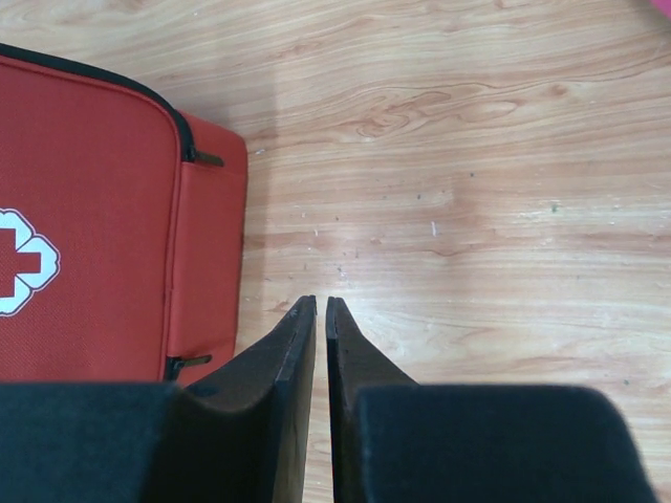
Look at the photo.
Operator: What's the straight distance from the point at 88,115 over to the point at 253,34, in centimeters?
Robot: 19.8 cm
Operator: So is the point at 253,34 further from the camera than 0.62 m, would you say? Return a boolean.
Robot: false
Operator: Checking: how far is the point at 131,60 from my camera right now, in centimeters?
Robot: 48.8 cm
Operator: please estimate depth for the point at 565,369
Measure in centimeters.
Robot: 33.7 cm
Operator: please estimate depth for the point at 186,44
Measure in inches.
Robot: 18.1 in
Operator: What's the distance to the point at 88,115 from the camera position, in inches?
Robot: 11.7 in
